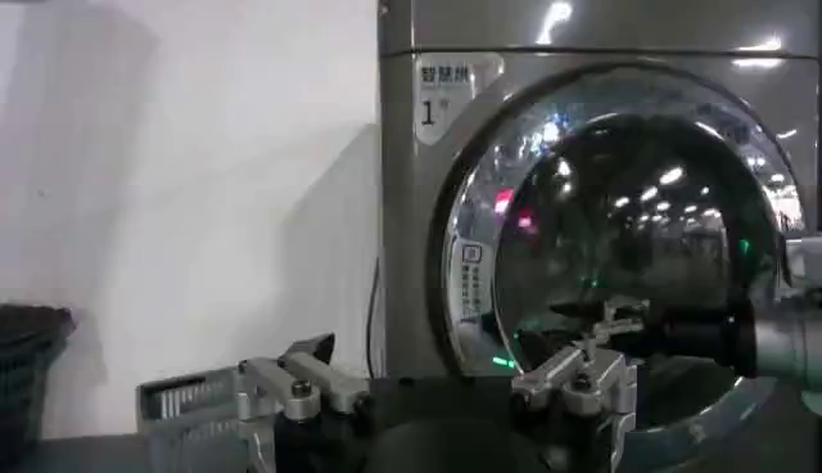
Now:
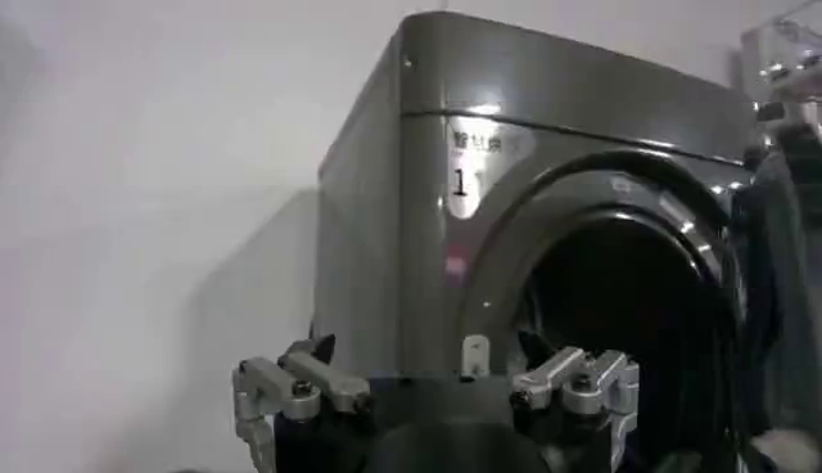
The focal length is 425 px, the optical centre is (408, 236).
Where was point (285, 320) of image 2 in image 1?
[359, 240]
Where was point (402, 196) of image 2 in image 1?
[383, 129]
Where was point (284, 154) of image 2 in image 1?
[348, 94]
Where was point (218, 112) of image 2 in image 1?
[290, 62]
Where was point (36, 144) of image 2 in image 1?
[164, 109]
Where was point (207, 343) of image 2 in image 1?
[299, 260]
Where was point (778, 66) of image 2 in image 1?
out of view
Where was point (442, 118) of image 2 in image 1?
[413, 56]
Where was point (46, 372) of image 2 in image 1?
[194, 279]
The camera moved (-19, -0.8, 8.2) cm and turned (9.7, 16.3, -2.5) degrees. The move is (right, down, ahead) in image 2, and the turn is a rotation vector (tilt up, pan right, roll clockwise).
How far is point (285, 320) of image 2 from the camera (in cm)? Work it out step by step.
Match in image 1: (359, 240)
Lens distortion: small
With the camera's turn undone = (359, 240) rotated by (-9.7, -16.3, 2.5) degrees = (225, 311)
Parallax in x = 225 - 285 = -60 px
Pixels from centre = 225 - 408 = -183 px
Depth = (focal length * move right - pixels from centre * move ahead) / parallax = (425 * (-19) - (-183) * 8.2) / (-60) = (-8075 - (-1500.6)) / (-60) = -6574.4 / (-60) = 109.6 cm
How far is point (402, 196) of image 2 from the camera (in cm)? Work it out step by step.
Match in image 1: (383, 129)
Lens distortion: small
With the camera's turn undone = (383, 129) rotated by (-9.7, -16.3, 2.5) degrees = (262, 196)
Parallax in x = 262 - 402 = -140 px
Pixels from centre = 262 - 408 = -146 px
Depth = (focal length * move right - pixels from centre * move ahead) / parallax = (425 * (-19) - (-146) * 8.2) / (-140) = (-8075 - (-1197.2)) / (-140) = -6877.8 / (-140) = 49.1 cm
